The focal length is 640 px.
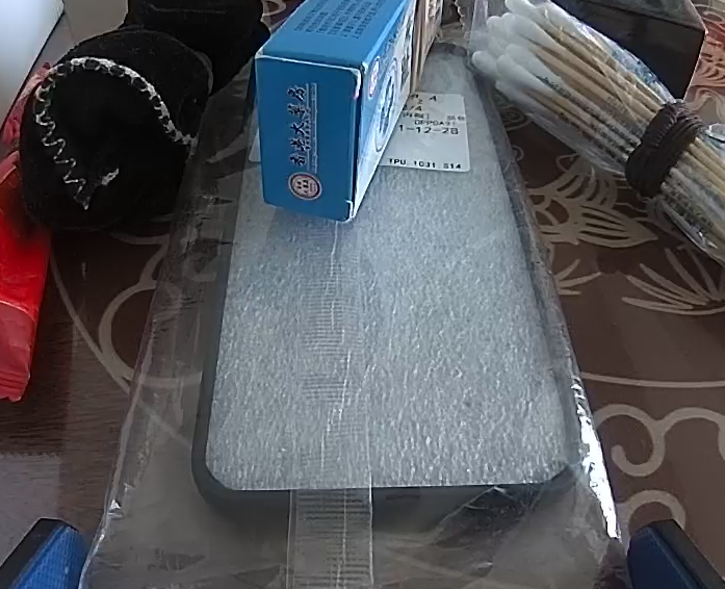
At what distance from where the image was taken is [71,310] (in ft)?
0.48

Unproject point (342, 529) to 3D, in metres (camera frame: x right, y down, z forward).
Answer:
(-0.003, 0.040, 0.104)

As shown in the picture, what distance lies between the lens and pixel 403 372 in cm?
12.3

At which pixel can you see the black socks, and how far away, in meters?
[121, 122], 0.130 meters

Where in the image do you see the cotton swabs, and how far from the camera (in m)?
[650,133], 0.153 m

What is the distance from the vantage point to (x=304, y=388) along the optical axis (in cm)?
12.0

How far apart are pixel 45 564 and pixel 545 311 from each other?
10.8 centimetres

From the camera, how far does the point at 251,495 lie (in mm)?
107

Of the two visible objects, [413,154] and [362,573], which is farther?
[413,154]

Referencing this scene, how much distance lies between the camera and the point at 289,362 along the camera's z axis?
0.12 meters

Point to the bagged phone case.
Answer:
(386, 339)

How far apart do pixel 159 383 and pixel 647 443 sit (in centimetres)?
10.3

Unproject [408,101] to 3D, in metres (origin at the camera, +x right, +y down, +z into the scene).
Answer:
(0.013, -0.056, 0.182)

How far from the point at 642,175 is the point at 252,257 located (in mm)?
103

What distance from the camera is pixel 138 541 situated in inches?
4.05

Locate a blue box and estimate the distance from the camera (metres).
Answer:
[343,80], 0.116 metres

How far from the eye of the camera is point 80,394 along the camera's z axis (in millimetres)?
132

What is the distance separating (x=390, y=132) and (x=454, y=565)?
0.356 feet

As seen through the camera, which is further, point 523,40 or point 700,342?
point 523,40

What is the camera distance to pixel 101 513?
0.11 metres
